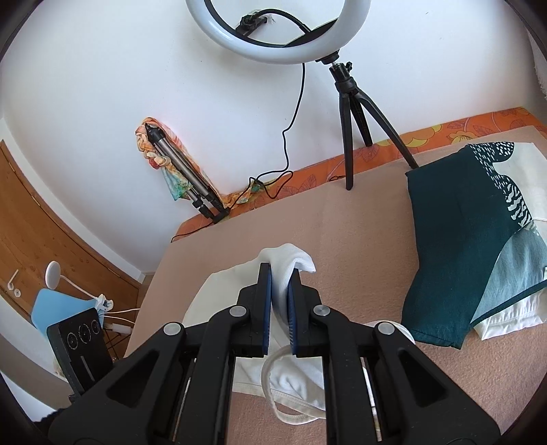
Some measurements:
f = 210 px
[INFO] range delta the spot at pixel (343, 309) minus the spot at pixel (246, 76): -11.4 cm
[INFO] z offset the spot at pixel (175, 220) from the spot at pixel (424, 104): 48.3 cm
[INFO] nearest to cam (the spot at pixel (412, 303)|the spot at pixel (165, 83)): the spot at pixel (412, 303)
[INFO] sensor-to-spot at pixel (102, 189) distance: 72.3 cm
